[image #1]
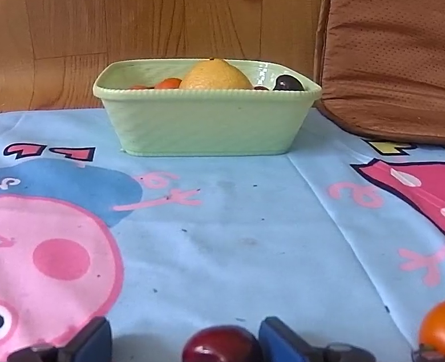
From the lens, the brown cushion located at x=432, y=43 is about 0.480 m away.
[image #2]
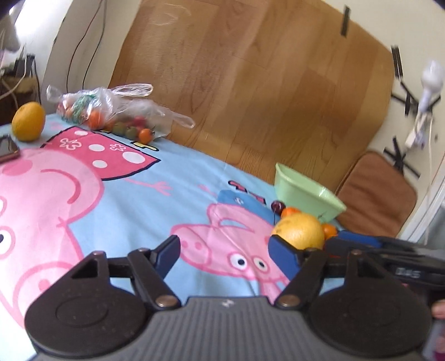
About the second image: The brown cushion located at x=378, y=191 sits 0.523 m from the camera.
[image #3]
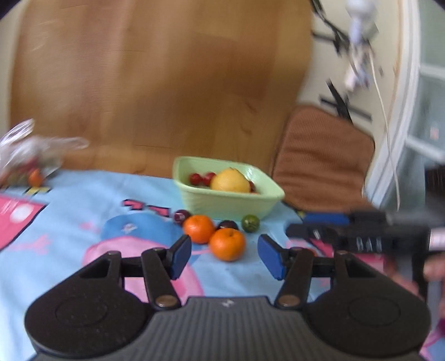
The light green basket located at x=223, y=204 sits 0.290 m from the camera.
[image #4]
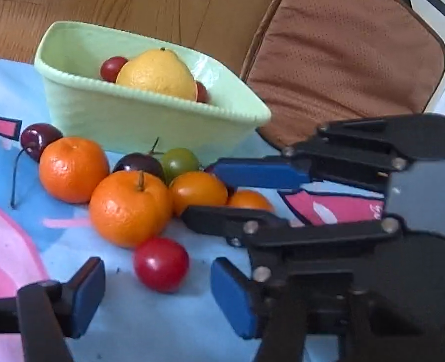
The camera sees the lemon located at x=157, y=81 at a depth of 0.258 m.
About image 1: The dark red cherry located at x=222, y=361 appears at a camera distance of 0.126 m.
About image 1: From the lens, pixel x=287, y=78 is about 0.329 m away.
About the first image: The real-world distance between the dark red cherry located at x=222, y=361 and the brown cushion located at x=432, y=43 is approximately 0.505 m.
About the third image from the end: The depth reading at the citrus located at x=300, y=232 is 0.218 m.
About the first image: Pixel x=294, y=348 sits 0.118 m from the camera.
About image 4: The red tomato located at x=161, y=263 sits 0.158 m from the camera.
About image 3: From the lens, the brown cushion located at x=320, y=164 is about 0.521 m away.
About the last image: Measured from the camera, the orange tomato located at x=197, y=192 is 0.196 m away.
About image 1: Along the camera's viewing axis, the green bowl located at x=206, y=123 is 0.294 m out.
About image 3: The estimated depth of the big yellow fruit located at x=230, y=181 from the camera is 0.330 m.
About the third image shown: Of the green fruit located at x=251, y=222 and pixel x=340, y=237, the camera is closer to pixel x=340, y=237.
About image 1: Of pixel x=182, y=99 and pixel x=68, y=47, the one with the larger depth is pixel x=68, y=47.
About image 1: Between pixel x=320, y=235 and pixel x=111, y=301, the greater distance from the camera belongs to pixel x=320, y=235.
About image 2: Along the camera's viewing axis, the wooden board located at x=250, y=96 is 0.460 m out.
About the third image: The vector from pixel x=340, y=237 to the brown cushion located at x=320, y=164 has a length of 0.428 m.
